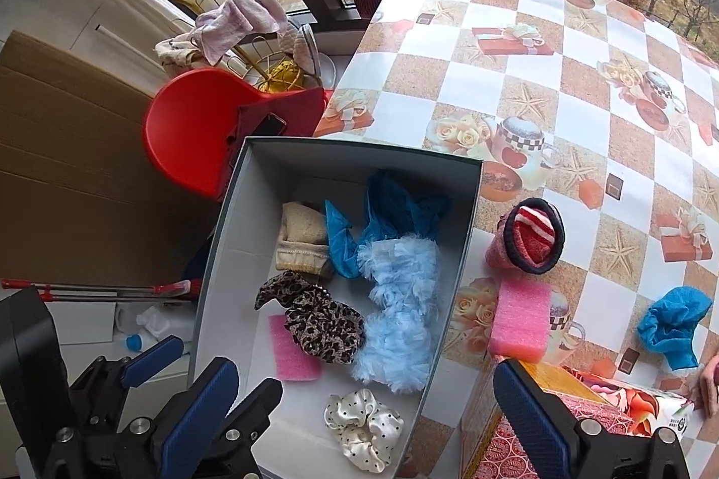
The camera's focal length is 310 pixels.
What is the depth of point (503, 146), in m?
0.276
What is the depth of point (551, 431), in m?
0.068
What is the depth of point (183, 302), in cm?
101.7
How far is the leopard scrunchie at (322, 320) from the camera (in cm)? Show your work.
True size: about 9.9 cm
Edges: (264, 283), (357, 351)
Apparent size = sqrt((357 - 264)^2 + (351 - 283)^2) = 115 px
Depth = focal length * true size / apparent size = 310 * 9.9 / 115 = 26.7 cm
